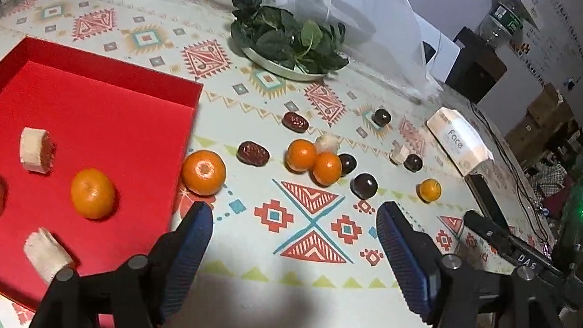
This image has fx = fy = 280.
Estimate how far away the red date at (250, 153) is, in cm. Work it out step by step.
True size ≈ 3.2 cm
Edge pixels: (238, 148), (268, 161)
Apparent size = sqrt((268 - 238)^2 + (161 - 148)^2) = 33 px
Distance = focal length * true size / apparent size = 280 * 3.2 / 33 = 27.2 cm
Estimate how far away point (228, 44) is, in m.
0.398
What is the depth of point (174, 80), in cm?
25.2
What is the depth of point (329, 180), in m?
0.274
